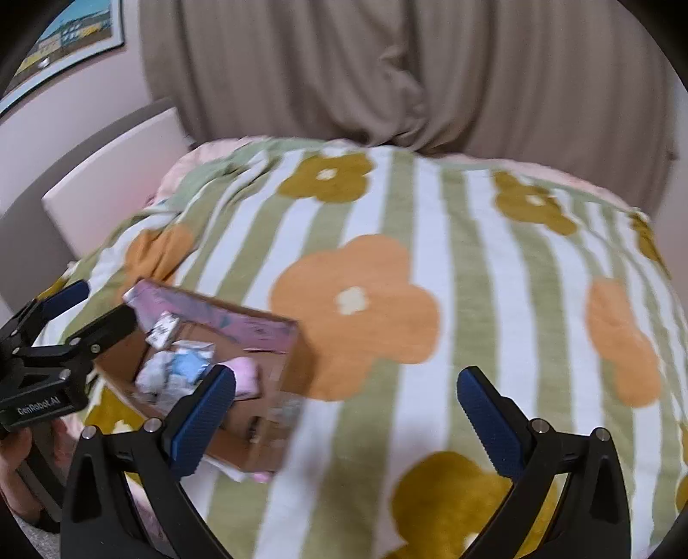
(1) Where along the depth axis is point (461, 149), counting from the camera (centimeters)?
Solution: Approximately 78 centimeters
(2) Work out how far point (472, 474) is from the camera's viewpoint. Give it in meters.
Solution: Approximately 0.23 meters
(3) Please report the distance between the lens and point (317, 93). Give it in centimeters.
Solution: Approximately 71 centimeters
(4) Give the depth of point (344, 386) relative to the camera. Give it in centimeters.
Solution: Approximately 33 centimeters
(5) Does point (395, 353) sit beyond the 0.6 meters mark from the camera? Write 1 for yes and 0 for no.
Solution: 0
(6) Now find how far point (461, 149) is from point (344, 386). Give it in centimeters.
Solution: Approximately 88 centimeters
